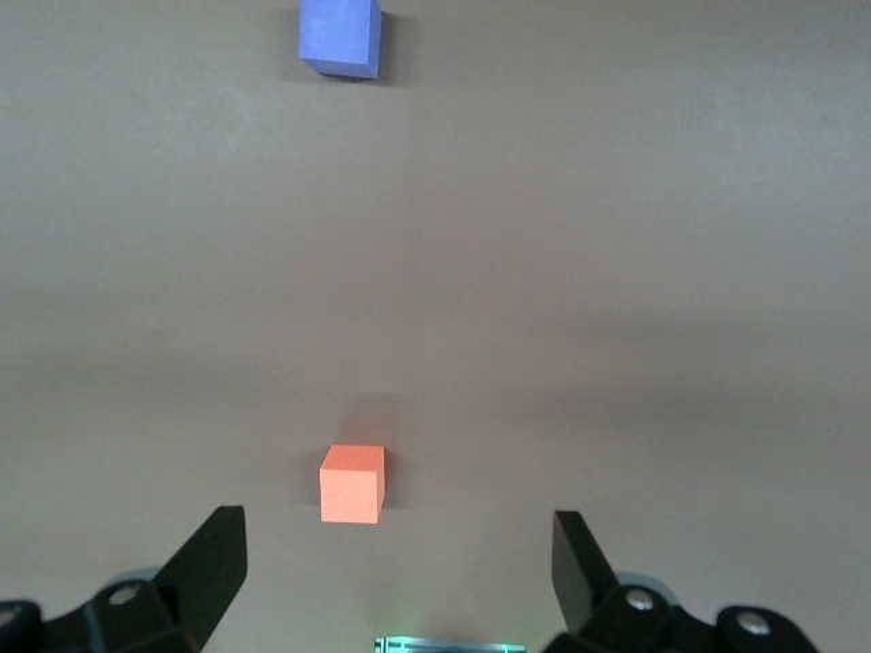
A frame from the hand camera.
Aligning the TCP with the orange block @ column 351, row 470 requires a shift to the left.
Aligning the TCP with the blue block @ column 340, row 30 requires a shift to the left.
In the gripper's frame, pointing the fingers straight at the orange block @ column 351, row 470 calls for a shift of 3.1 inches left and 5.3 inches down.
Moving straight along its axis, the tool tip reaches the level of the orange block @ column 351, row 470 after 15.0 inches.
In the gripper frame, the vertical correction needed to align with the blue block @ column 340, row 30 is 10.8 inches up.
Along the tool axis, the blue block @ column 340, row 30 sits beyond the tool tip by 12.1 inches.
